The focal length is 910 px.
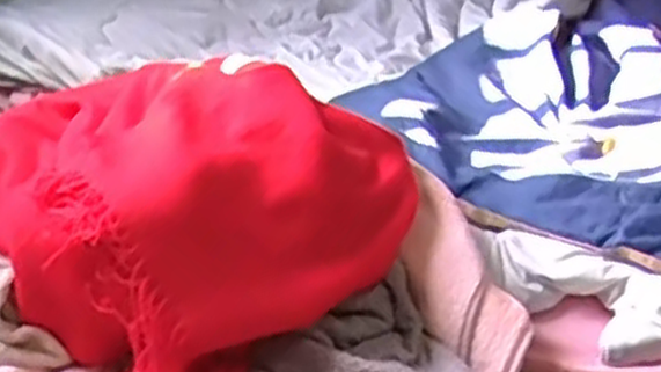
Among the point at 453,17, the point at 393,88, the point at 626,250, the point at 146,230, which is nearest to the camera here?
the point at 146,230

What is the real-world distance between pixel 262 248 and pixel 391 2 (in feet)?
1.98

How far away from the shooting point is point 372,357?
2.154 feet

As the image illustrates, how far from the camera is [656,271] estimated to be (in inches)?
26.22

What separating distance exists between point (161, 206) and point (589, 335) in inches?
13.10

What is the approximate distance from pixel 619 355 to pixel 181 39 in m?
0.57

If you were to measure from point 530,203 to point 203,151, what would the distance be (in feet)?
0.86

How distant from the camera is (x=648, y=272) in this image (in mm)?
668

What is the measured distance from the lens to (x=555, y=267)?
2.297ft

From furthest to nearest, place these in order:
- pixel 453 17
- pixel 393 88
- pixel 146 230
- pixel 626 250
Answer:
pixel 453 17 > pixel 393 88 > pixel 626 250 > pixel 146 230

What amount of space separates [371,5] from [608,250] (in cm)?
56.6

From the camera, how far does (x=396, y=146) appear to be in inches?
27.88

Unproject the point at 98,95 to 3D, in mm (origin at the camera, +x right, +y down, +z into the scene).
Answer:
(-177, -69, 701)

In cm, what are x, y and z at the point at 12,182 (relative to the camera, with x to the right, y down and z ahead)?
(-23.2, -0.2, 66.6)

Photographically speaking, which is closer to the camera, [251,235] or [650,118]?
[251,235]

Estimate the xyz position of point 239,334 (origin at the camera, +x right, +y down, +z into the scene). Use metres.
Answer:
(-0.064, 0.103, 0.631)

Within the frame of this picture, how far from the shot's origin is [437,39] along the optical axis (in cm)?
112.1

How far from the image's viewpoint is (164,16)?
100.5cm

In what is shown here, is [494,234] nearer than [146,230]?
No

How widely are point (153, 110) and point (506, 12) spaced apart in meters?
0.57

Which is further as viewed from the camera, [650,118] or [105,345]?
[650,118]

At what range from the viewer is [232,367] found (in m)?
0.66

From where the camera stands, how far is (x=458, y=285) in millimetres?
659
